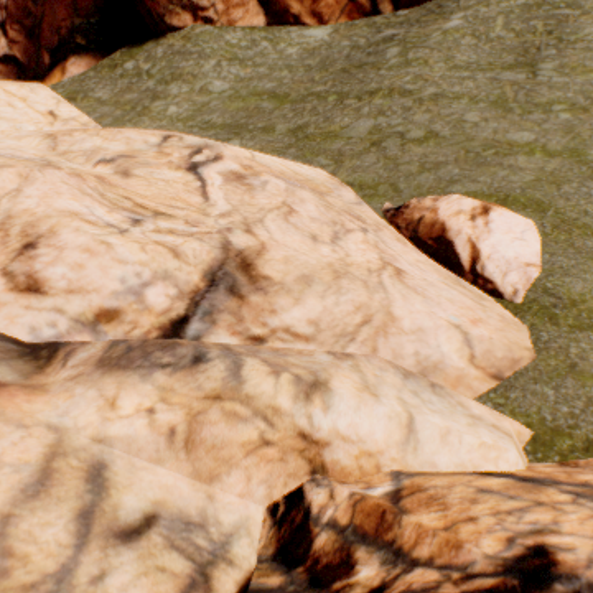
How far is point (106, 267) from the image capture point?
786 centimetres

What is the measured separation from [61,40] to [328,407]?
36.5m

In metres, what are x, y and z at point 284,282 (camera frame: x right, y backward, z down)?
(-0.24, -8.89, -0.27)

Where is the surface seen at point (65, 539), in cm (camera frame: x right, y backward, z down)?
(-193, -439, 199)

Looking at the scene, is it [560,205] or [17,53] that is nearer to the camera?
[560,205]

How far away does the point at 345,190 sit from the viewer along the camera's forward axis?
14.3 m

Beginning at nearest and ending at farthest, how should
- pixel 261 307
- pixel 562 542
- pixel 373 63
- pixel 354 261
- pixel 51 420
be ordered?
pixel 562 542 < pixel 51 420 < pixel 261 307 < pixel 354 261 < pixel 373 63

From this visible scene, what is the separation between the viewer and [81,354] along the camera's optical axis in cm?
649

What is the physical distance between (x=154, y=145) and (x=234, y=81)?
1458 centimetres

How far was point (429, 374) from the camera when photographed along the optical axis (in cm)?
851

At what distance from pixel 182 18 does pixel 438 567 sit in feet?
104

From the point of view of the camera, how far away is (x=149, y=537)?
4816 millimetres

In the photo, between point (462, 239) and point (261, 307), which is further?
point (462, 239)

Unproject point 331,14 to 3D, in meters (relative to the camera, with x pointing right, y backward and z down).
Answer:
(1.96, -29.26, -16.27)

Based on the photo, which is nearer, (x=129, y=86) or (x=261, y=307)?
(x=261, y=307)

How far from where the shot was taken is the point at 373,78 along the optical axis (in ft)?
69.6

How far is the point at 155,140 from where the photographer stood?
12.5 meters

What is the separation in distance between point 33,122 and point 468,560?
16.2 m

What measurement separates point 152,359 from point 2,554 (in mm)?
2585

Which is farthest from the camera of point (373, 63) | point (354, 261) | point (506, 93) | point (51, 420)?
point (373, 63)

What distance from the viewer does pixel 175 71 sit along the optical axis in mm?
26420

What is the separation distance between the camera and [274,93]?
75.6 feet

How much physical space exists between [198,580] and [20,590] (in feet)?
4.75
